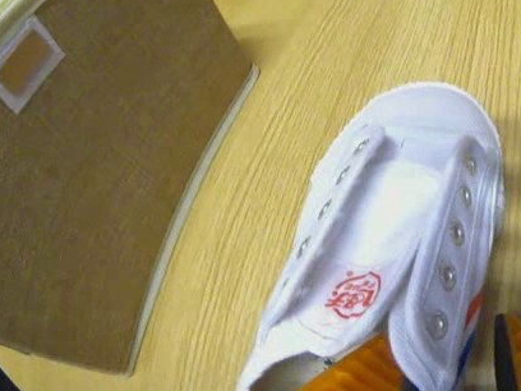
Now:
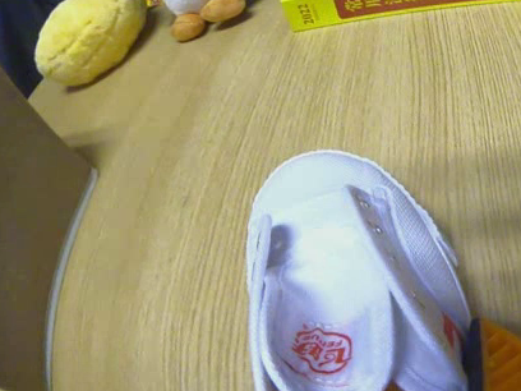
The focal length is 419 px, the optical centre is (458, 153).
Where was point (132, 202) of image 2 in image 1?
[311, 106]
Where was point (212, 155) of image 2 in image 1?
[431, 67]
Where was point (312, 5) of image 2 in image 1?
out of view
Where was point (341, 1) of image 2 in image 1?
out of view
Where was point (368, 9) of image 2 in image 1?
out of view
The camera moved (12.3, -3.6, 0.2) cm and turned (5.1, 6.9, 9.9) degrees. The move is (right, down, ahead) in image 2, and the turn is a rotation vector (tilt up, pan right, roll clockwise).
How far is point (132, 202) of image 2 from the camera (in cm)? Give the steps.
Same point in image 1: (311, 106)
Lens distortion: too large to triangulate
Depth by eye ≈ 25.3 cm
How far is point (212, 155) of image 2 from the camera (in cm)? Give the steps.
Same point in image 1: (431, 67)
Lens distortion: too large to triangulate
Depth by eye ≈ 27.4 cm
